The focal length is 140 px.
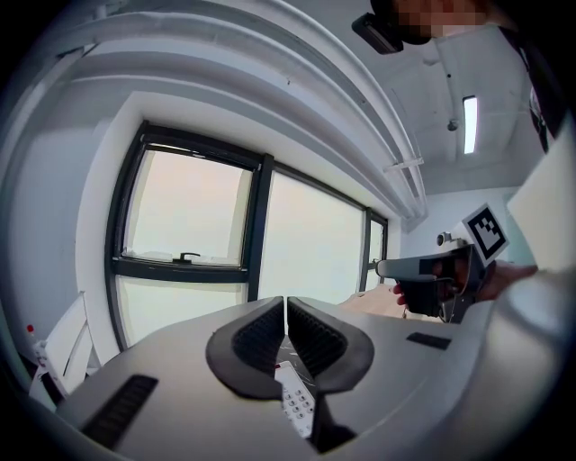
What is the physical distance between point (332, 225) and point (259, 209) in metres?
0.893

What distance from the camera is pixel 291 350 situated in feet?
1.370

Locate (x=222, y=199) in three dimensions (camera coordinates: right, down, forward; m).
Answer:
(-0.440, -0.210, 0.875)

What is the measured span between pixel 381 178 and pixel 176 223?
2044 millimetres

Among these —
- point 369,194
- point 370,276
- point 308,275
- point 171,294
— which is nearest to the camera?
point 171,294

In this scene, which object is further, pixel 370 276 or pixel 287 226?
pixel 370 276

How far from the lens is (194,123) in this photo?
0.619 m

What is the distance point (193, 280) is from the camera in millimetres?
701

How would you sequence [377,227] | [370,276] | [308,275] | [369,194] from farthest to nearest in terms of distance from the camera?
[377,227], [370,276], [369,194], [308,275]

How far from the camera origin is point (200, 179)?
789mm

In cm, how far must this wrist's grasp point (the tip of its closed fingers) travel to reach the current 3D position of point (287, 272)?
106.7

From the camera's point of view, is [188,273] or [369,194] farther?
[369,194]

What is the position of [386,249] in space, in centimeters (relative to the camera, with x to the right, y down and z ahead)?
(181.2, 36.5, 212.2)

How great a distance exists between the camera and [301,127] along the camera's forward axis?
825mm

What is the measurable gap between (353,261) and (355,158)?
1.252m

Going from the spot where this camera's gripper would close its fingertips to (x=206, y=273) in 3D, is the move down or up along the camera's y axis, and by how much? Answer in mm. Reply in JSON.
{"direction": "down", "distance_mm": 216}

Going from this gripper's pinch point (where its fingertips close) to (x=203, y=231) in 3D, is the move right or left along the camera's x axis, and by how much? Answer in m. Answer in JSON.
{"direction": "left", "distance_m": 0.546}

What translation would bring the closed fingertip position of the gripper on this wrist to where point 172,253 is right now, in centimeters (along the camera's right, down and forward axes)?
(-71.5, 9.4, 57.9)

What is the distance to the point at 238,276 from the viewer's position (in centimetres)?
85.3

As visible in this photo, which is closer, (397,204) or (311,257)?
(311,257)

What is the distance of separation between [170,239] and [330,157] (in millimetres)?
1283

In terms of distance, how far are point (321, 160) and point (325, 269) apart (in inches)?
41.41

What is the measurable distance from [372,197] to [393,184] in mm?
400

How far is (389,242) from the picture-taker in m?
2.116

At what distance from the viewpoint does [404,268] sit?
0.452 ft

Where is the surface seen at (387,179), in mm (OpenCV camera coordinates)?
(1245, -620, 1392)

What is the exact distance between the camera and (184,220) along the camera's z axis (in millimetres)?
737
